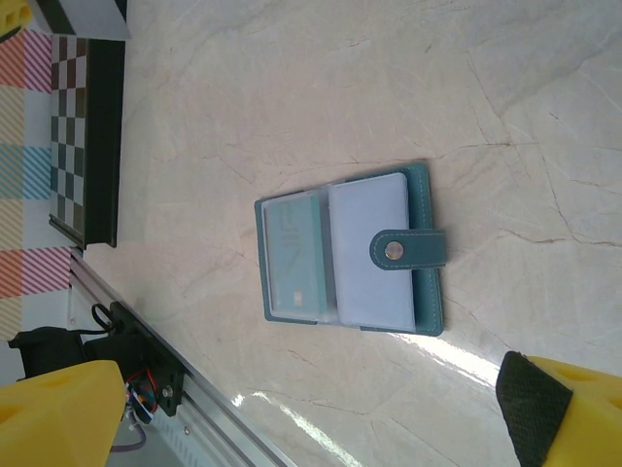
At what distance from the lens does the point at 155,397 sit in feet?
1.54

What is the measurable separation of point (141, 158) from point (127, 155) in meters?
0.04

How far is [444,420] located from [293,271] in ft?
0.47

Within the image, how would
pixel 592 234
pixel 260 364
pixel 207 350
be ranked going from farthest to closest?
pixel 207 350 → pixel 260 364 → pixel 592 234

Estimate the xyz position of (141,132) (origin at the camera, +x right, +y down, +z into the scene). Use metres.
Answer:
(-0.211, -0.130, 0.485)

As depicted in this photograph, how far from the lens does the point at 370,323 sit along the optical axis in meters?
0.25

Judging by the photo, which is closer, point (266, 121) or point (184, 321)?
point (266, 121)

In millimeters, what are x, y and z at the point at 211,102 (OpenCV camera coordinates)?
(-94, -131, 378)

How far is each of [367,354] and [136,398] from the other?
394mm

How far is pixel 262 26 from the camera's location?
323 mm

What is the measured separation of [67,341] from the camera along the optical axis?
42.4cm

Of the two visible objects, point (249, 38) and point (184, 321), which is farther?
point (184, 321)

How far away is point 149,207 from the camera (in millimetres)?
481

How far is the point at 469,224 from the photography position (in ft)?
0.70

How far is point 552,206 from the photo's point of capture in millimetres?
187

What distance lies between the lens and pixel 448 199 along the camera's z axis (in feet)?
0.73

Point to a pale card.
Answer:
(364, 248)

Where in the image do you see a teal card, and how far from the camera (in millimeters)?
(293, 255), 296 millimeters

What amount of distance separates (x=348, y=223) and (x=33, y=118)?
0.61 metres
